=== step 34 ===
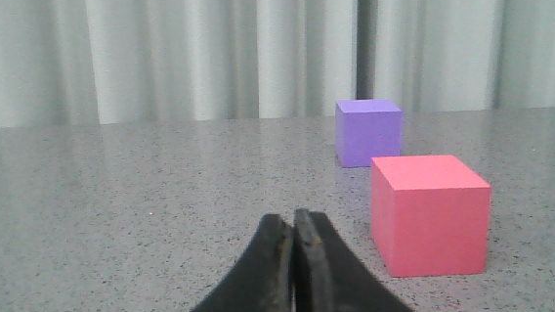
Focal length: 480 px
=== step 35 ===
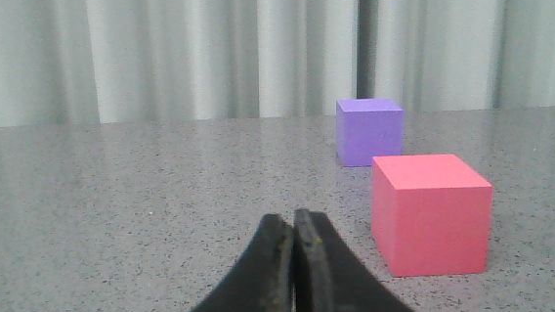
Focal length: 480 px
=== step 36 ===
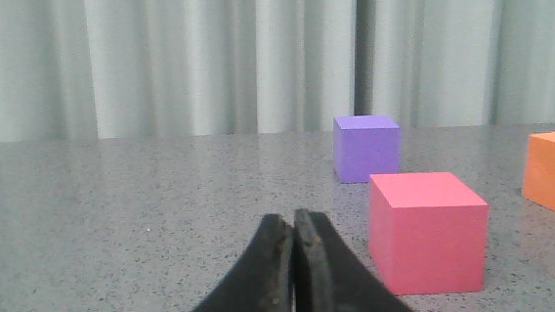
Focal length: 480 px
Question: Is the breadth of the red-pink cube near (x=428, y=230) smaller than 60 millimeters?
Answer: No

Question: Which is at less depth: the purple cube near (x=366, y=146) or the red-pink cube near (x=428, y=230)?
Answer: The red-pink cube

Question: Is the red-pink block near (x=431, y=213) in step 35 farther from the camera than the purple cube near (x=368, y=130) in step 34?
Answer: No

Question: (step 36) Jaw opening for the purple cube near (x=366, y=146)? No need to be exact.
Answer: About 72 millimeters

